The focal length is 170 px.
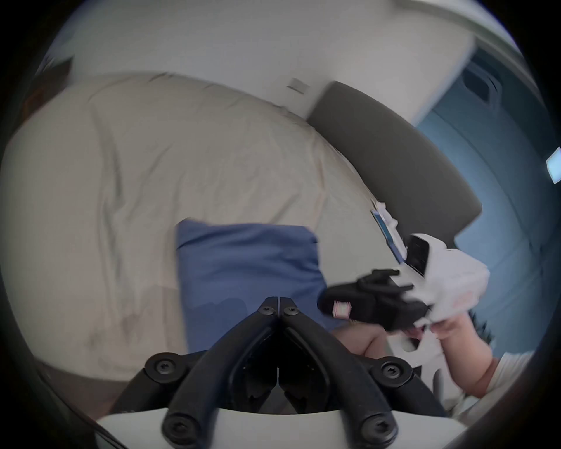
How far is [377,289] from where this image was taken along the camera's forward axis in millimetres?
140

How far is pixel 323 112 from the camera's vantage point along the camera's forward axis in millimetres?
1212

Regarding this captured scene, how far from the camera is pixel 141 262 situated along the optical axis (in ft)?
0.515

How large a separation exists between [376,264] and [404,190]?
56.9 cm

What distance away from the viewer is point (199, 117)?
444 millimetres

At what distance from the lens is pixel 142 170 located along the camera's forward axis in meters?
0.228

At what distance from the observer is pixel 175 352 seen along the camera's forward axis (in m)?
0.121

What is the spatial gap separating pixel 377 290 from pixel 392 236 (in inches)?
27.98

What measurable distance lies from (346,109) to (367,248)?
112.5 cm

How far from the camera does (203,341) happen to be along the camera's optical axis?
0.141 meters

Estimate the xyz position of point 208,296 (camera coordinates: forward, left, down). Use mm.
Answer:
(175, 86, 85)

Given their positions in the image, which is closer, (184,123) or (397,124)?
(184,123)

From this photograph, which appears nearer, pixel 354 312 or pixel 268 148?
pixel 354 312

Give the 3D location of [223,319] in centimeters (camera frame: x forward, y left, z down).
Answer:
(17.1, 6.8, 11.3)

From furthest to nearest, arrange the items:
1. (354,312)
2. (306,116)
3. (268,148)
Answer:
(306,116) > (268,148) > (354,312)

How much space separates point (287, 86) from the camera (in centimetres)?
107.7

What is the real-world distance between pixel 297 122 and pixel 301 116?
433 millimetres

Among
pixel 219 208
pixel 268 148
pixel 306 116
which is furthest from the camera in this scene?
pixel 306 116

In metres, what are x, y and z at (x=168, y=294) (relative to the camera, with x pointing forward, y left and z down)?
(0.157, 0.134, 0.082)

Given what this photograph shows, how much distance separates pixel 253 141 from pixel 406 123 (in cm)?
90.9

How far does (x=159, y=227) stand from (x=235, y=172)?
0.216 metres

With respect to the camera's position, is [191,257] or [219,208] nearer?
[191,257]

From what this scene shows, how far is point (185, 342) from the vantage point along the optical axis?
134mm
